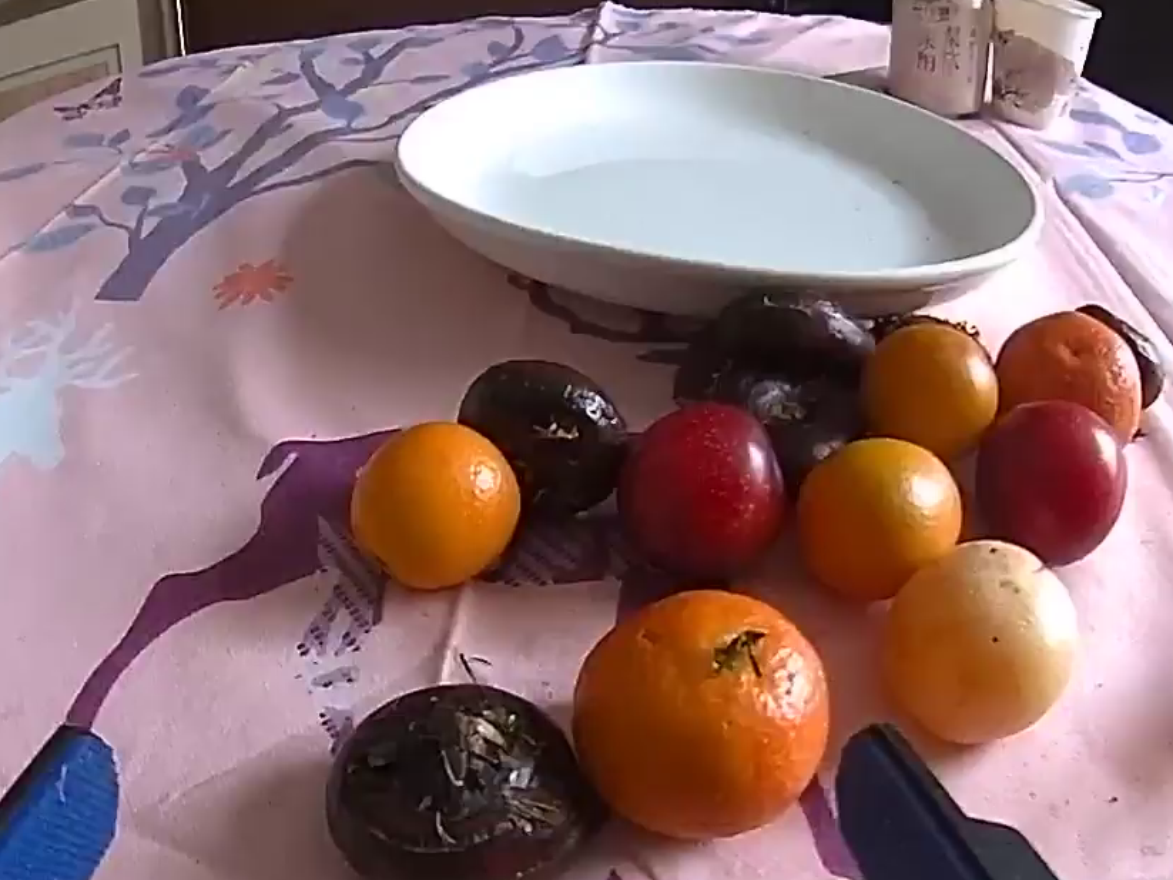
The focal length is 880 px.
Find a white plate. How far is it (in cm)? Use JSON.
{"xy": [666, 186], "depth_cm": 35.3}
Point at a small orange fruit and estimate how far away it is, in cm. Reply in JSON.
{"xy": [704, 695], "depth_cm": 13.5}
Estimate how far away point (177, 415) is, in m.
0.264
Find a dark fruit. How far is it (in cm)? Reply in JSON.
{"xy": [459, 797], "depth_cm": 13.5}
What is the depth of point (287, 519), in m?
0.224
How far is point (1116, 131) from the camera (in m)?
0.413
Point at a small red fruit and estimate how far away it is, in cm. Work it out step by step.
Position in the image: (704, 501)
Endpoints: (619, 492), (784, 492)
Size in pixels = 784 - 619 = 165 px
True size ~ 3.6 cm
Distance = focal length * true size / size in pixels = 880 * 3.6 / 165 = 19.2 cm
